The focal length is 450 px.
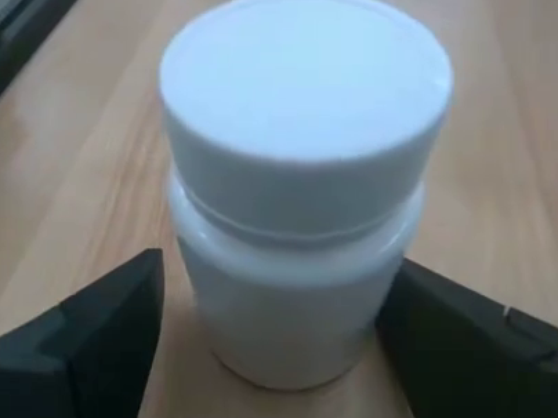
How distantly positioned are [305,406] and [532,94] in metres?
0.130

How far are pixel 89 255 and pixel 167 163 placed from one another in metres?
0.039

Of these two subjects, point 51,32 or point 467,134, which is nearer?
point 467,134

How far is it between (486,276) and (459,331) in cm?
4.4

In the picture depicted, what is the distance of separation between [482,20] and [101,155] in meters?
0.159

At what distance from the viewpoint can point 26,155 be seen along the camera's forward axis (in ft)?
0.466

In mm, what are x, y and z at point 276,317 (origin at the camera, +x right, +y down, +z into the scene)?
(-1, 17, 70)

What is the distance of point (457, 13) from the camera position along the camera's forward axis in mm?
193

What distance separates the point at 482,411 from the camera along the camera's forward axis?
0.239 feet

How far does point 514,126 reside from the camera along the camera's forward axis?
150 millimetres

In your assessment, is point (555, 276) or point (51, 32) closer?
point (555, 276)

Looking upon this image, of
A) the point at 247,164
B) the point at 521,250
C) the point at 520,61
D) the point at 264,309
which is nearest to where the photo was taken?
the point at 247,164

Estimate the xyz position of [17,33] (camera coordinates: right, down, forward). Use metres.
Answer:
(-0.114, -0.076, 0.182)

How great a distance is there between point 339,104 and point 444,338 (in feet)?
0.169

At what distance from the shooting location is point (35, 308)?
10.8 centimetres

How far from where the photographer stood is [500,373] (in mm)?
69

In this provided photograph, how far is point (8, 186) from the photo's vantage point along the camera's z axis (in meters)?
0.133

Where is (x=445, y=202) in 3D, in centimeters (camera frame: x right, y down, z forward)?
(4.6, -0.2, 13.1)

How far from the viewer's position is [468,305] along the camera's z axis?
0.079m

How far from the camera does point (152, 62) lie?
0.571ft

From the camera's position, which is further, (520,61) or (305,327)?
(520,61)

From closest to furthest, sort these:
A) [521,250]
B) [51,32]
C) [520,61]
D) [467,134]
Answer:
1. [521,250]
2. [467,134]
3. [520,61]
4. [51,32]

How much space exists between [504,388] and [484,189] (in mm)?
77
